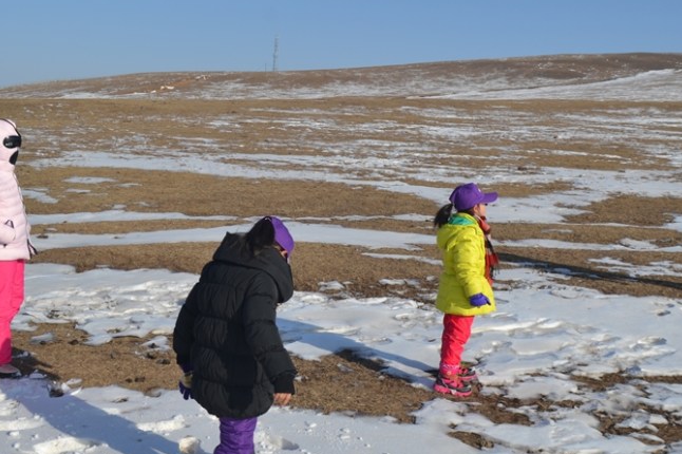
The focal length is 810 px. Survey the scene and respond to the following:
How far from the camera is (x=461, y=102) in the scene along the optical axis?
52.1 meters

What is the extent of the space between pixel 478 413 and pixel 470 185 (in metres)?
1.76

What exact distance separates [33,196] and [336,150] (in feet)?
42.7

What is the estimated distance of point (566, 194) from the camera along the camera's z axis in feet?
65.0

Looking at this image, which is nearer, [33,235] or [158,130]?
[33,235]

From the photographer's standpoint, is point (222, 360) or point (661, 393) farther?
point (661, 393)

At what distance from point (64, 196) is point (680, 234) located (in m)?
12.3

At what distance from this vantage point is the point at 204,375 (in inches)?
168

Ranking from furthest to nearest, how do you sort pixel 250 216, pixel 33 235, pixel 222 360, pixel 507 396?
pixel 250 216, pixel 33 235, pixel 507 396, pixel 222 360

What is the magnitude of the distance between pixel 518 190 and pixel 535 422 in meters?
14.9

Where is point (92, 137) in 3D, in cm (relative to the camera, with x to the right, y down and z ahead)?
(-914, -329, 3034)

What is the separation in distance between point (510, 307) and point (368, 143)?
22.6 m

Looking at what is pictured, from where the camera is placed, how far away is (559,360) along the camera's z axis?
7.25 m

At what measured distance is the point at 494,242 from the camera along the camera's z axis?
1331 cm

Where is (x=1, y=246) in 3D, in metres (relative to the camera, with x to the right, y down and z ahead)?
(-2.62, 0.15, 6.40)

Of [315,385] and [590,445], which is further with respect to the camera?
[315,385]

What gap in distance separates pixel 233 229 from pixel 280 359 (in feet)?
31.4

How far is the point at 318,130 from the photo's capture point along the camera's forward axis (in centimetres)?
3562

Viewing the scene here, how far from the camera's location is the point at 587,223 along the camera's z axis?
1574 centimetres

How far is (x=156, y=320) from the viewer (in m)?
8.17

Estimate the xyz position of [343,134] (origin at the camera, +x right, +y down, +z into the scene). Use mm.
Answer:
(127, -3908, 34210)

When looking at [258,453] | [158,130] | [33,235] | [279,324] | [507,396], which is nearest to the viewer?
[258,453]

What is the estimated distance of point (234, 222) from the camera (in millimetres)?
14652
